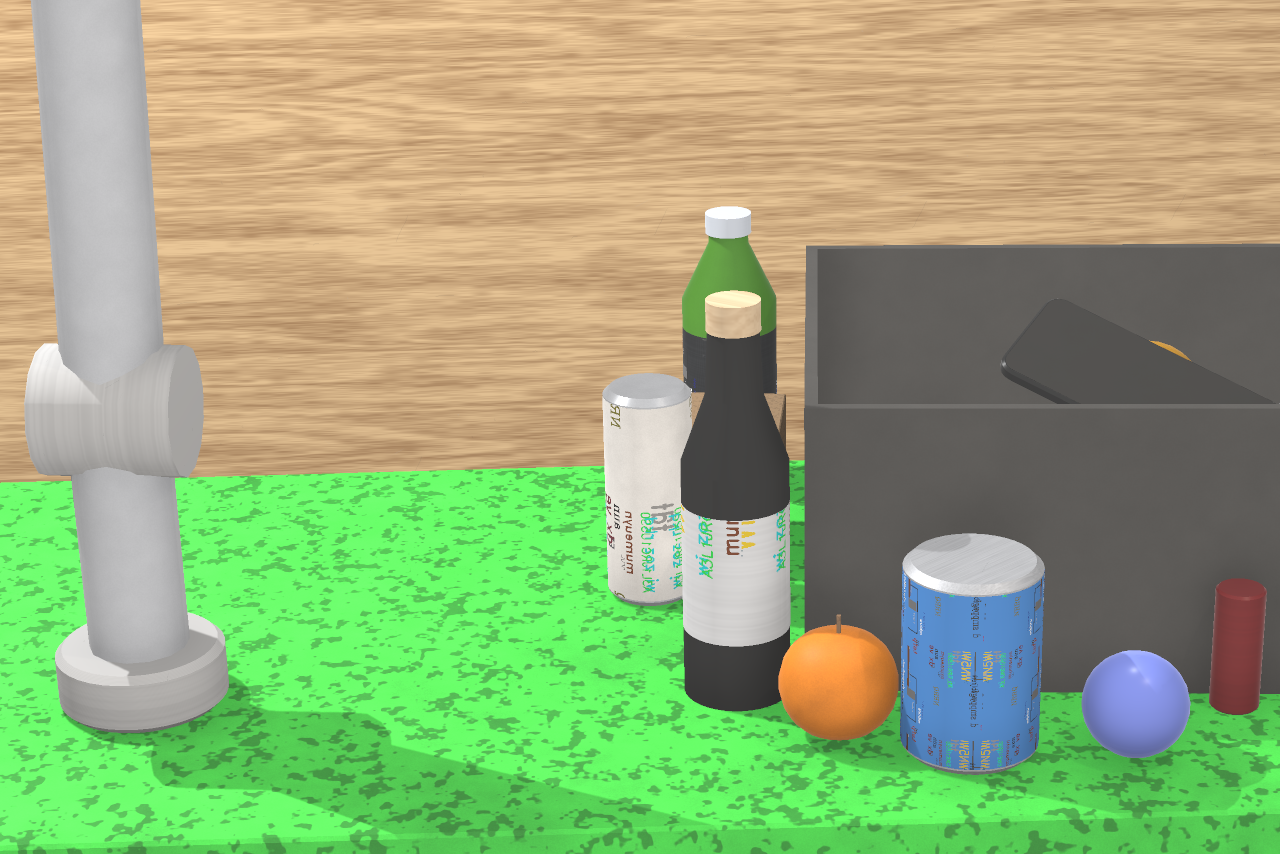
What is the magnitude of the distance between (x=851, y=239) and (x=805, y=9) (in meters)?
0.19

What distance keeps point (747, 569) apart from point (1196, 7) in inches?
31.15

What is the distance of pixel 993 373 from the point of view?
169.6 centimetres

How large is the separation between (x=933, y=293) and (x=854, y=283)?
52 mm

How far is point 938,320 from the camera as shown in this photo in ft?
5.53

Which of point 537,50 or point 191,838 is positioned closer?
point 191,838

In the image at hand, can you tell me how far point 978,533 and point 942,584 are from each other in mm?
97

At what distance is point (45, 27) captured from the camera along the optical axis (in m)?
1.33

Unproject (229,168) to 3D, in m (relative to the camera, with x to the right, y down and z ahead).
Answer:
(-0.320, -0.201, 2.018)

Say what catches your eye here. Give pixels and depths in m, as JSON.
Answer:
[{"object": "bottle", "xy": [735, 522], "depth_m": 1.399}, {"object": "can", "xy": [971, 653], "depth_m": 1.336}]

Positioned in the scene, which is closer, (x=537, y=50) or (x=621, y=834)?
(x=621, y=834)

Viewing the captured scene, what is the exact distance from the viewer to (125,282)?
4.486ft

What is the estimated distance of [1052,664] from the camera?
1.45 metres

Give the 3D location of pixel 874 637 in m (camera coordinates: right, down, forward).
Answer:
(0.127, 0.114, 1.398)

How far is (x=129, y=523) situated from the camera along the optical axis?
1406mm

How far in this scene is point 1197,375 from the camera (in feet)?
4.91

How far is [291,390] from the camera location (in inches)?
82.06

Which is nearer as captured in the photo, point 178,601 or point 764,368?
point 178,601
